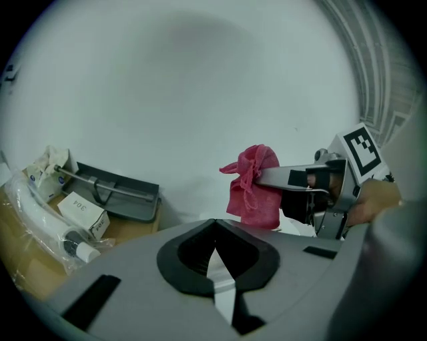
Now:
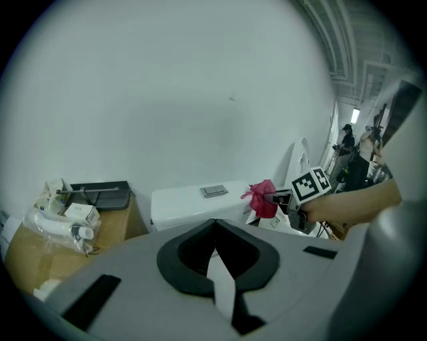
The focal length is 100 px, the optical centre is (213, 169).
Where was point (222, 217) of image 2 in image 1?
hidden
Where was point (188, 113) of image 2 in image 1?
[260, 130]
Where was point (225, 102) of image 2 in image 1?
[291, 131]
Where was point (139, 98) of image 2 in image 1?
[216, 90]
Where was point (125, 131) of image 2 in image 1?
[183, 122]
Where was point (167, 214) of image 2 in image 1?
hidden
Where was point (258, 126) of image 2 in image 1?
[305, 161]
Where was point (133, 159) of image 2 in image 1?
[178, 161]
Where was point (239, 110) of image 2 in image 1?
[298, 142]
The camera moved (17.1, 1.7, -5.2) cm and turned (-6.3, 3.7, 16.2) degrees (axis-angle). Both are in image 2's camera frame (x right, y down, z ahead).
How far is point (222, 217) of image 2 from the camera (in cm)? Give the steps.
In image 1: hidden, so can't triangulate
Depth by eye: about 29.8 cm
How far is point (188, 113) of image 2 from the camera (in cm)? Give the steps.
In image 1: (260, 130)
Lens distortion: too large to triangulate
Depth by eye: about 32.5 cm
